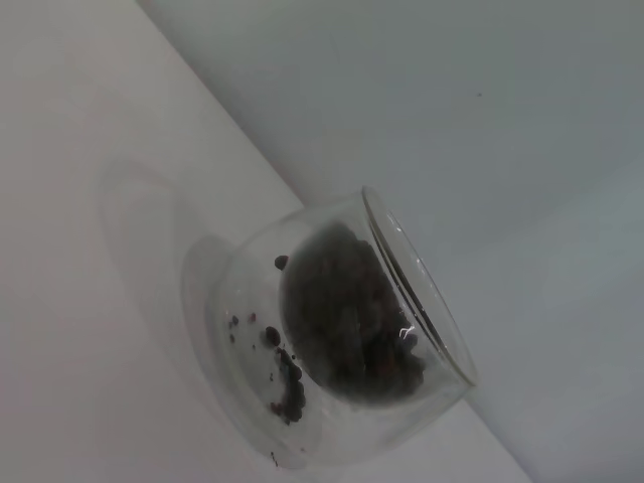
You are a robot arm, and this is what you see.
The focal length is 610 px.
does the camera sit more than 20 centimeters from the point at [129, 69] Yes.
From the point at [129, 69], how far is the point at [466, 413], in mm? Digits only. 522
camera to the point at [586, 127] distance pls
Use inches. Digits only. 19.4
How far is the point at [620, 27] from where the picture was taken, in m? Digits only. 0.441
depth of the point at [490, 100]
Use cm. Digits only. 46.3
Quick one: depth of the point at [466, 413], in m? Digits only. 0.671
